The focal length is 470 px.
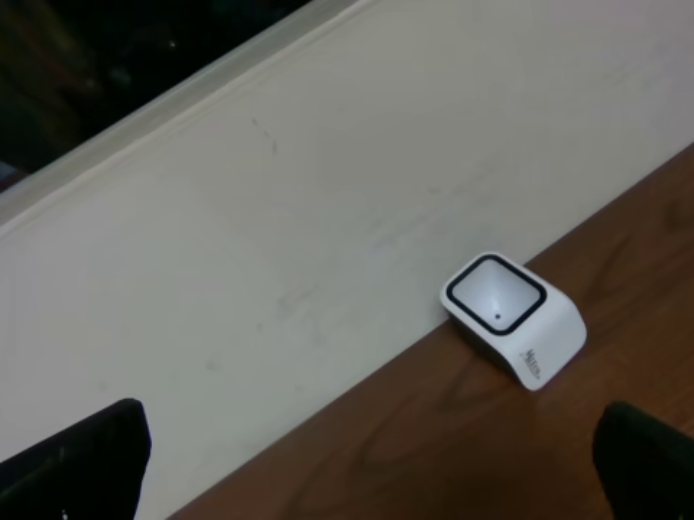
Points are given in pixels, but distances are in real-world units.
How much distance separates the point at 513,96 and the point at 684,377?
1.047 feet

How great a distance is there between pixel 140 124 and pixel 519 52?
380 millimetres

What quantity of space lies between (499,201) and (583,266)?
12.5 centimetres

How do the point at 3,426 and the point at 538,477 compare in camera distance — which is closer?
the point at 538,477

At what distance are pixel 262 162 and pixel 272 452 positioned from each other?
0.334m

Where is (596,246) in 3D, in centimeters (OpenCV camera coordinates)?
(30.2, -1.7, 55.3)

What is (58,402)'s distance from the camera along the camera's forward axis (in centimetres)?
46.4

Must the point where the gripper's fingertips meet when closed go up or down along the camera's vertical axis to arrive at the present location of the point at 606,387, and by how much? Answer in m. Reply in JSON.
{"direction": "down", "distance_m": 0.083}

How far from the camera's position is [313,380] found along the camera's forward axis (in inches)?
21.69

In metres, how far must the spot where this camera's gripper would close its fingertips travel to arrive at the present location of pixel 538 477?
0.362

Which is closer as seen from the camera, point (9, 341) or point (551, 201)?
point (9, 341)

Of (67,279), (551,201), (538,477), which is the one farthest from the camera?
(551,201)

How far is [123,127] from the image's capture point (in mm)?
424

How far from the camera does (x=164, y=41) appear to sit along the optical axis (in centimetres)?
42.8

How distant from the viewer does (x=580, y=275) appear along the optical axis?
532 mm

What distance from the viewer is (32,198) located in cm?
41.2

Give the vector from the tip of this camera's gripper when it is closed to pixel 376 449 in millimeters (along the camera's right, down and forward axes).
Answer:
(28, 163, 389)

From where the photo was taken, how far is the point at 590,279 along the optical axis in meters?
0.519

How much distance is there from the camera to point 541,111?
0.517 m

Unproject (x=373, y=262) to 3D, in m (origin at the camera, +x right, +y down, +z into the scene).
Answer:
(0.030, 0.002, 0.520)

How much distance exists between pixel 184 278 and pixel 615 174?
53.2cm

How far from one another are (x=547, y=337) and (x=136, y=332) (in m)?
0.394

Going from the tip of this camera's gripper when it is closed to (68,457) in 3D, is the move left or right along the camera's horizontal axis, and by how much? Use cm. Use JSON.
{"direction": "left", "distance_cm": 4.7}

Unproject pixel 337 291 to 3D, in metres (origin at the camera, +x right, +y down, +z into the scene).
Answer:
(-0.010, 0.034, 0.519)

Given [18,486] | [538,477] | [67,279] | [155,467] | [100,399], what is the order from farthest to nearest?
[155,467] > [100,399] > [67,279] > [538,477] > [18,486]

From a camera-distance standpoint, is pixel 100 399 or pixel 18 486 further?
pixel 100 399

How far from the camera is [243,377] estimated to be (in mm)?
521
